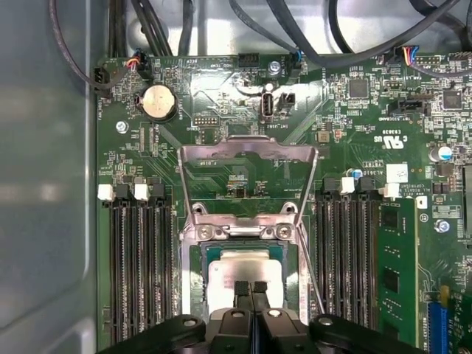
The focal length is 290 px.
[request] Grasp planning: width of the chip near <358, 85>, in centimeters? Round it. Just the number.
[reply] 1
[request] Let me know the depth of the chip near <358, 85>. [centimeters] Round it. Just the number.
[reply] 18
